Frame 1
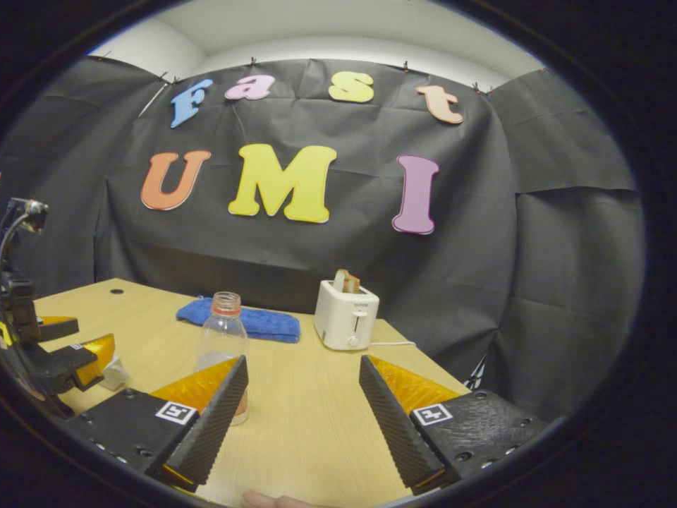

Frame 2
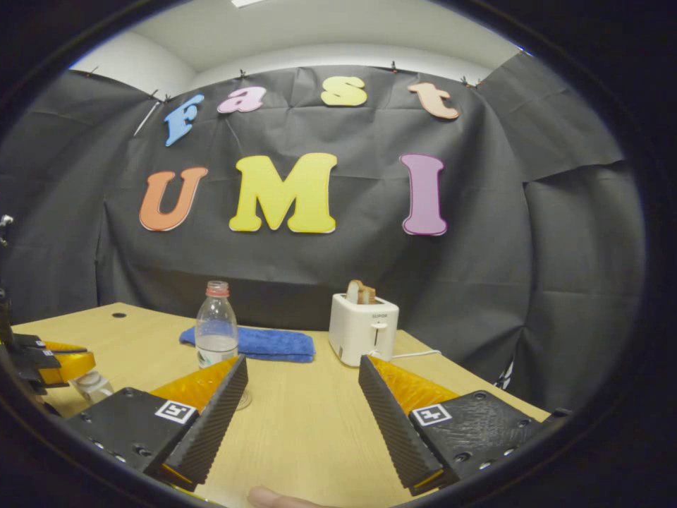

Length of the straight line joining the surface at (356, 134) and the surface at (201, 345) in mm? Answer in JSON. {"estimate_mm": 852}
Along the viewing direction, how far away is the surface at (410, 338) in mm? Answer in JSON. {"estimate_mm": 666}
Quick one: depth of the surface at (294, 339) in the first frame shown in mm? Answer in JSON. {"estimate_mm": 551}
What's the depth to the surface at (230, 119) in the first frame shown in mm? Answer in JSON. {"estimate_mm": 742}
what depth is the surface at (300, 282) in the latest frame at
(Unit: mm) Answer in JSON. {"estimate_mm": 690}
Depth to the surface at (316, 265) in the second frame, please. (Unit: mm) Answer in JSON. {"estimate_mm": 693}
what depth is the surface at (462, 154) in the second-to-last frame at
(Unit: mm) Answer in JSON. {"estimate_mm": 687}
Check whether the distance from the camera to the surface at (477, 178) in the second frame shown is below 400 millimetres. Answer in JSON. {"estimate": false}
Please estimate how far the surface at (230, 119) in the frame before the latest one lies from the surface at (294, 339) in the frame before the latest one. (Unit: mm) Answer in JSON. {"estimate_mm": 1011}
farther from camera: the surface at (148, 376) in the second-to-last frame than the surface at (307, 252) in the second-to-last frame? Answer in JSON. {"estimate": false}
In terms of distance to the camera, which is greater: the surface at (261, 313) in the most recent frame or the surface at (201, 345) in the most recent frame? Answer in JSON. {"estimate": "surface at (261, 313) in the most recent frame"}
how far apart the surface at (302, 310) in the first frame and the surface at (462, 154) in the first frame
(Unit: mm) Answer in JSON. {"estimate_mm": 899}
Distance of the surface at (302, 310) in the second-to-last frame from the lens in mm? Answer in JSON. {"estimate_mm": 778}
